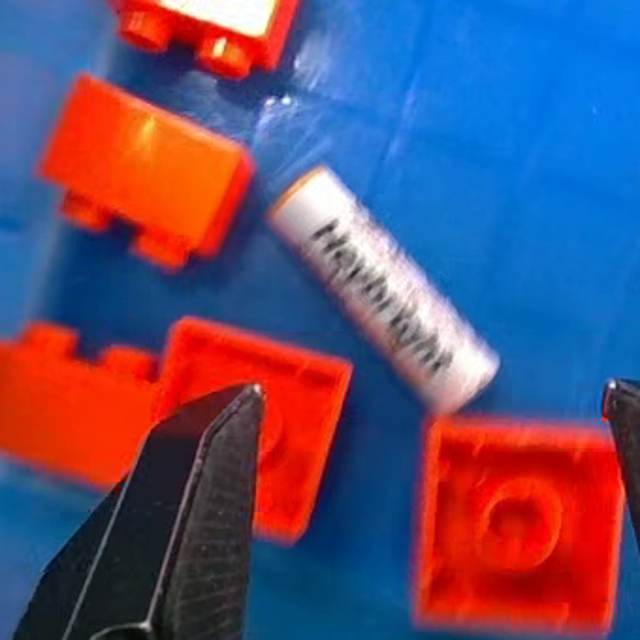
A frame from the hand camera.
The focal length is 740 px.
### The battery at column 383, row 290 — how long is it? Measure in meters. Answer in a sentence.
Based on the photo, the length of the battery at column 383, row 290 is estimated at 0.05 m.

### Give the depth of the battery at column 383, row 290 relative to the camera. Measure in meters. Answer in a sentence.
The estimated depth of the battery at column 383, row 290 from the camera is 0.14 m.

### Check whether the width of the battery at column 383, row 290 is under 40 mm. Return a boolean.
True

